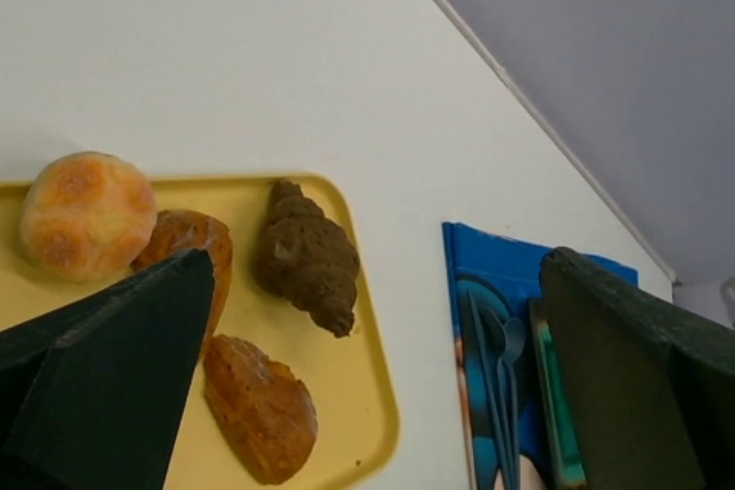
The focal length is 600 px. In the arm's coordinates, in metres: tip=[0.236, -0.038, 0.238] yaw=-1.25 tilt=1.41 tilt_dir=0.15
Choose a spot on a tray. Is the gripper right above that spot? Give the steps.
Tray: pixel (349, 434)
Going straight down, the gripper lands at: (53, 371)
Gap right in the image: about 0.201 m
Gap up in the image: about -0.017 m
Image right, in the arm's axes = (cos(yaw), sin(yaw)) = (cos(-1.25), sin(-1.25)) = (0.315, -0.949)
Image up, in the arm's axes = (-sin(yaw), cos(yaw)) = (0.949, 0.315)
Move = gap right * image right + gap up * image up = 0.201 * (0.315, -0.949) + (-0.017) * (0.949, 0.315) = (0.047, -0.196) m
Target = tip + move = (0.236, -0.038) + (0.047, -0.196) = (0.283, -0.234) m
Distance to move = sqrt(0.047^2 + (-0.196)^2) = 0.202 m
Lined up (within 0.02 m)? 0.202 >= 0.02, so no
